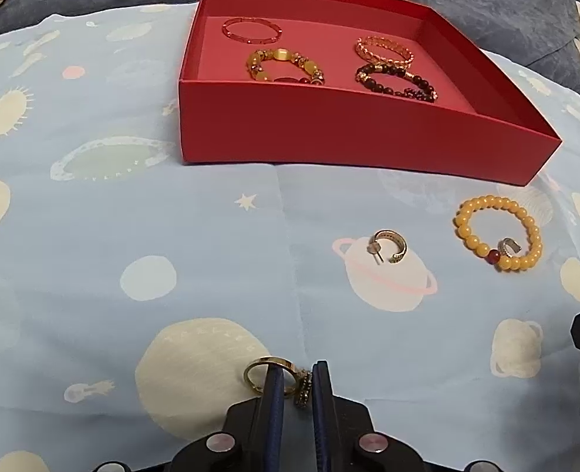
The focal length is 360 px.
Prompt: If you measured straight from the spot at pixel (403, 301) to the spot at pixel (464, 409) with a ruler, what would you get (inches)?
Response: 2.2

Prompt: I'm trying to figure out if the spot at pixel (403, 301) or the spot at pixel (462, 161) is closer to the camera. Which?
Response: spot at pixel (403, 301)

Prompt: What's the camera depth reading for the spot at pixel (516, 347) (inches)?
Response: 5.8

